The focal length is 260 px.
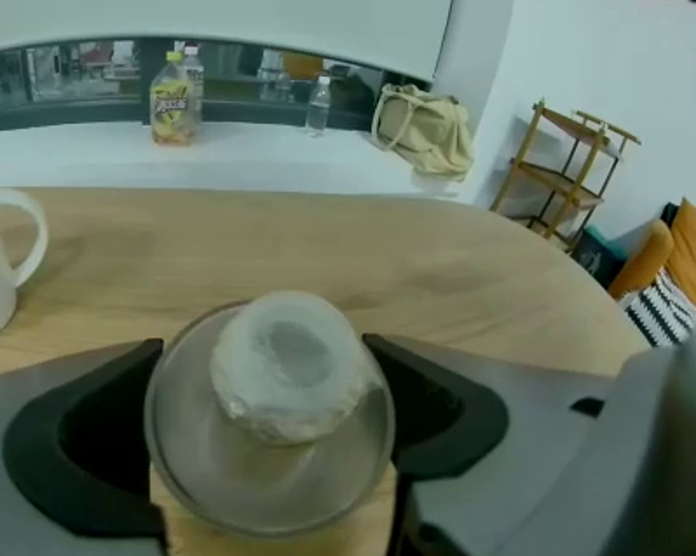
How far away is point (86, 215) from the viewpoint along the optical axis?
0.156 meters

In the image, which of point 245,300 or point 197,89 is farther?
point 197,89

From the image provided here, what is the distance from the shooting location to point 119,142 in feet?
1.267

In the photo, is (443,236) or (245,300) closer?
(245,300)

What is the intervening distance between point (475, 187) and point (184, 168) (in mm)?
1048

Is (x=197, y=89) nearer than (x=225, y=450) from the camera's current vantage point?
No

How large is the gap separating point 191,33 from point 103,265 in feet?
1.967

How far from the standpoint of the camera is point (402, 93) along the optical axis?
2.288ft

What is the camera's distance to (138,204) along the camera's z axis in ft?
0.623

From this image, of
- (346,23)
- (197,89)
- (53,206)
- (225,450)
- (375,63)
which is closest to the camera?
(225,450)

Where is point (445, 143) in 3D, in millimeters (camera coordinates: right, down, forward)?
(300, -368, 711)

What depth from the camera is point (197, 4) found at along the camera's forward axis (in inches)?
12.29

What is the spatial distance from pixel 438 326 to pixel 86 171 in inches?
23.74

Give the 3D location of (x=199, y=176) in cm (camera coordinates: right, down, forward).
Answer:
(-29.6, -20.0, 44.8)

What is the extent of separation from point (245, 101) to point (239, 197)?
68.2 centimetres

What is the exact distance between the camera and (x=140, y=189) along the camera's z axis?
0.676 ft

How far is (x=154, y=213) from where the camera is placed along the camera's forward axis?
19.0cm

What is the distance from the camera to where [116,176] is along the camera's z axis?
13.79 inches

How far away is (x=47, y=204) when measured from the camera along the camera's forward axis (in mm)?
143

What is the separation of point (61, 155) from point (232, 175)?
1.248 feet

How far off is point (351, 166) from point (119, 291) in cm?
60.1

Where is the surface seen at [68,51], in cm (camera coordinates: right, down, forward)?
(-78.1, -63.9, 29.5)

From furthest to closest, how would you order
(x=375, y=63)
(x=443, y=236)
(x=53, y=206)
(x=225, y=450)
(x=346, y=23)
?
(x=375, y=63) → (x=346, y=23) → (x=443, y=236) → (x=53, y=206) → (x=225, y=450)
